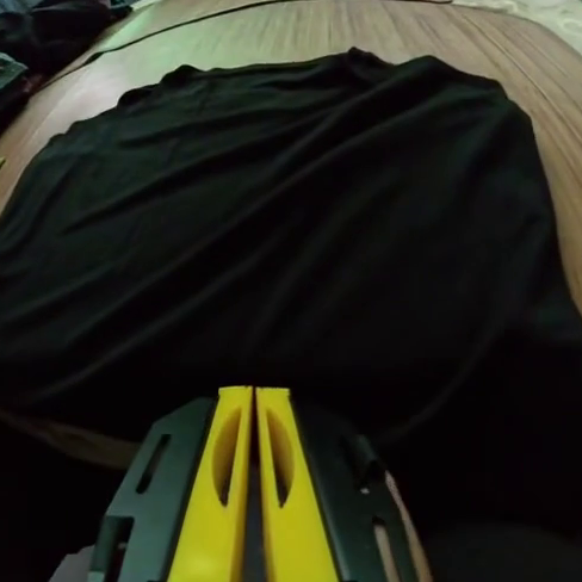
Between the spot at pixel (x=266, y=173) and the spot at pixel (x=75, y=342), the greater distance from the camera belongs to the spot at pixel (x=266, y=173).
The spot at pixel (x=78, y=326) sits 0.226 m from the camera.
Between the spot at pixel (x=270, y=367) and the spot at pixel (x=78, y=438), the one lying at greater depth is the spot at pixel (x=78, y=438).
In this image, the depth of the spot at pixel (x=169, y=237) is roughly 0.251 m.
